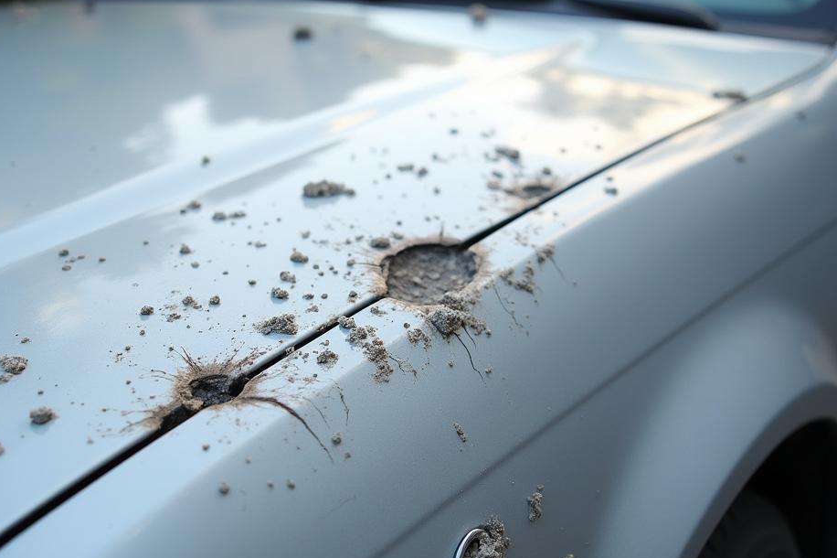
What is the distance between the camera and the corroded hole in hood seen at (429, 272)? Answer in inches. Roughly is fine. 47 inches
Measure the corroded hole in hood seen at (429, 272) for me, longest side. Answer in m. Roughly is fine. 0.08 meters
